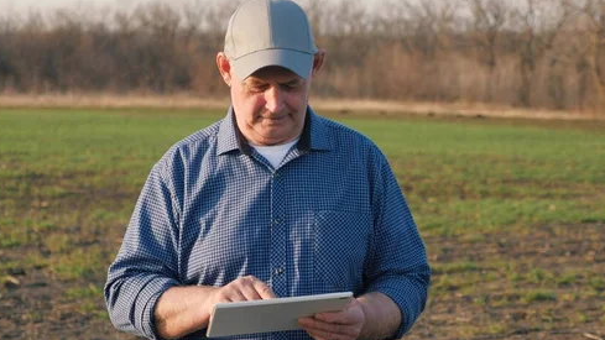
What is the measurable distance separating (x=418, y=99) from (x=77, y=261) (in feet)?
186

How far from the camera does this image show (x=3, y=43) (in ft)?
220

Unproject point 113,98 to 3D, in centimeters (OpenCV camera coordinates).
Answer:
(-1139, -432, 6072)

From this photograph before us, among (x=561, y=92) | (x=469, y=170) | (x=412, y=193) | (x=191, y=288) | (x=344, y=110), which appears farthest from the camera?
(x=561, y=92)

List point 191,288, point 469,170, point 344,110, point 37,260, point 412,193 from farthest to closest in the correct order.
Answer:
point 344,110 → point 469,170 → point 412,193 → point 37,260 → point 191,288

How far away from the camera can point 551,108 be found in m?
59.5

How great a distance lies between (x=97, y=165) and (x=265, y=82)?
60.1 feet

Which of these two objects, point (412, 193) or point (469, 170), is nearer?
point (412, 193)

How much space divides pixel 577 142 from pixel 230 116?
29512mm

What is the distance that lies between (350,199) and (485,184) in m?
15.6

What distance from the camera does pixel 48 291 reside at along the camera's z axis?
28.5 feet

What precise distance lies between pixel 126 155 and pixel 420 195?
914cm

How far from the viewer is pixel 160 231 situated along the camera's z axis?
2717 mm

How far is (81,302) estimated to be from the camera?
327 inches

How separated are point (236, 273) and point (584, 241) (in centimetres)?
971

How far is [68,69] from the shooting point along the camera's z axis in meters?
69.5

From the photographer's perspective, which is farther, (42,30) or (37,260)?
(42,30)

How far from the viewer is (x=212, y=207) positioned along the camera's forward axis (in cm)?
270

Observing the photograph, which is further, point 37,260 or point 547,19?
point 547,19

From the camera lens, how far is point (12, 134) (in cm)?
2999

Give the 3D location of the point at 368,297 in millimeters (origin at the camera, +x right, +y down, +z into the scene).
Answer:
(172, 335, 2653)

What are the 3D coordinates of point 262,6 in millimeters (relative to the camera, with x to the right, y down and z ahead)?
(-103, -426, 2642)

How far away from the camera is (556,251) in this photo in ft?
36.2
